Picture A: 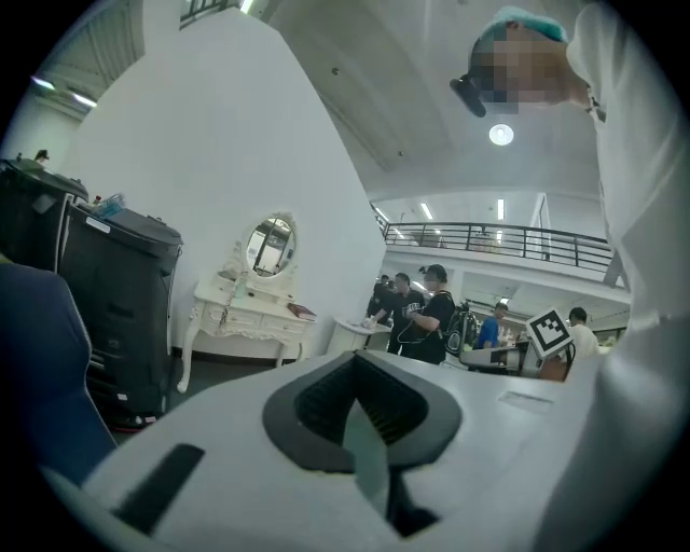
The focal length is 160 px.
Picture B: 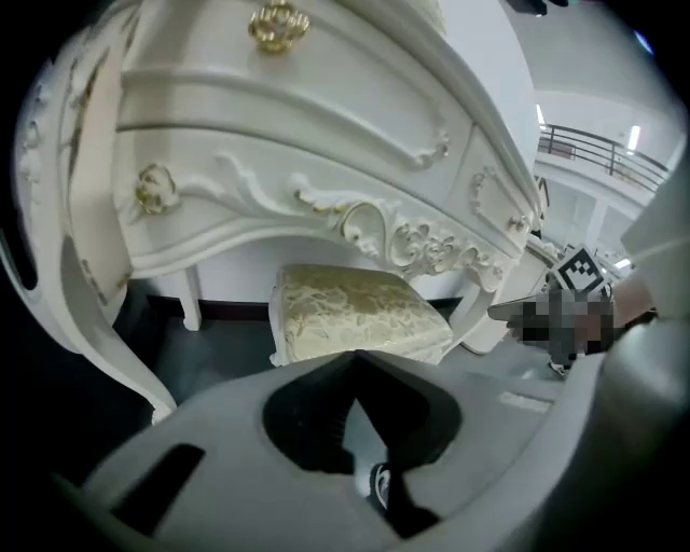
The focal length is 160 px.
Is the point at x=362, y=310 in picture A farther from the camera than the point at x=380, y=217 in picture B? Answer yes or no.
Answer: yes
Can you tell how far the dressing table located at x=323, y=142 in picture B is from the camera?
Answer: 0.08 meters
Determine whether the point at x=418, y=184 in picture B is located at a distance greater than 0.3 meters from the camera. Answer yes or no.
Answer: no
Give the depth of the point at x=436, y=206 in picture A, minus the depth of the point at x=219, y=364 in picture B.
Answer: 4.69 meters
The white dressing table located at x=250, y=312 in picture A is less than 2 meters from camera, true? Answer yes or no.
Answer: yes
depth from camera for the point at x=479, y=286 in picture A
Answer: 3.76 meters
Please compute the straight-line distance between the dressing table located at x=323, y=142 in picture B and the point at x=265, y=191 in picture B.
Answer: 0.04 meters
